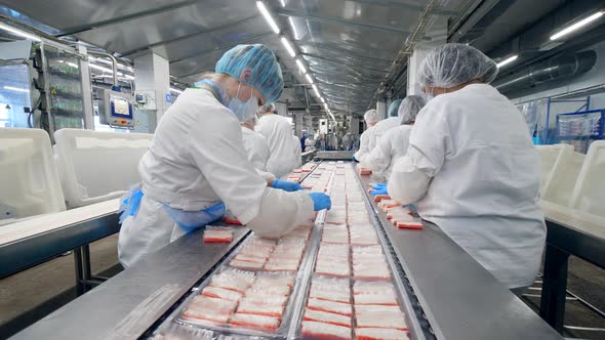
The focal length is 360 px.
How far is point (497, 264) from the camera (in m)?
1.358
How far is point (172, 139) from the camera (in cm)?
126.8
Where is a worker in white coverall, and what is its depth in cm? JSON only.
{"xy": [475, 167], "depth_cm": 134.3}
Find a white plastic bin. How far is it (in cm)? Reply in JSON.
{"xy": [97, 164], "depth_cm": 252.1}
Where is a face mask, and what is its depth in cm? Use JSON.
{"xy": [243, 107], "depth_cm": 153.5}
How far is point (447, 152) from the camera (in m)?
1.415
